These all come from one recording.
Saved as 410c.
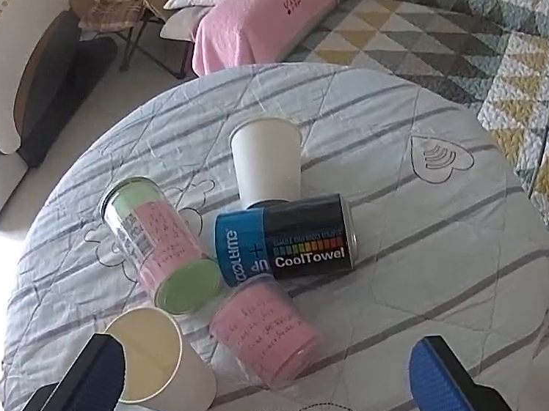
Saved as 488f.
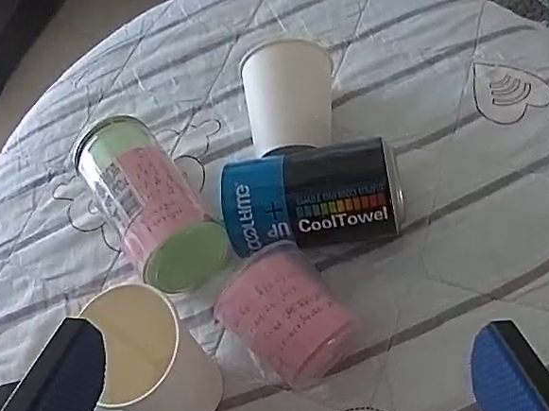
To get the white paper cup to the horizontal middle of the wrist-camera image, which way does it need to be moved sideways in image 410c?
Right.
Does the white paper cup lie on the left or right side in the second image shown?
Left.
